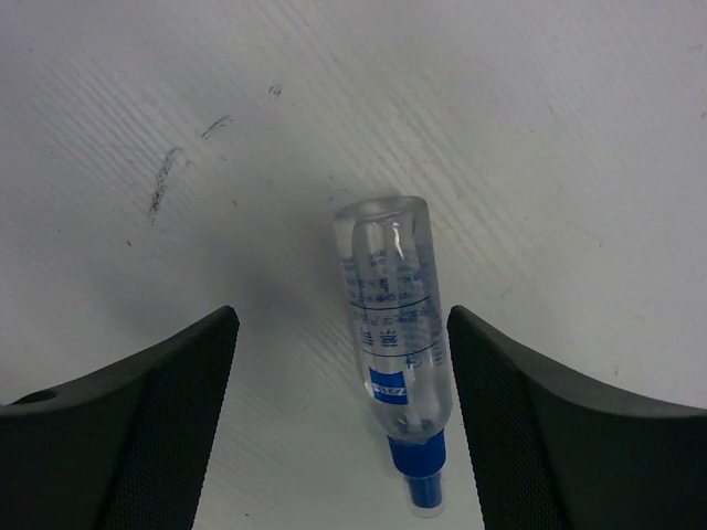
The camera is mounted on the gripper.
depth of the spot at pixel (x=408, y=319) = 14.3 cm
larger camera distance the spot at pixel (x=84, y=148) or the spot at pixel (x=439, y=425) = the spot at pixel (x=439, y=425)
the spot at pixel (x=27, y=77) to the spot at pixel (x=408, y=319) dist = 14.1 cm
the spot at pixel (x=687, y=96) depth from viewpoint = 16.5 cm
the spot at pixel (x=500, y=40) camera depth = 14.9 cm
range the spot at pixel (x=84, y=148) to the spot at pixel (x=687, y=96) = 22.0 cm
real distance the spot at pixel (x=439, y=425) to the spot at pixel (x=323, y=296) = 6.6 cm
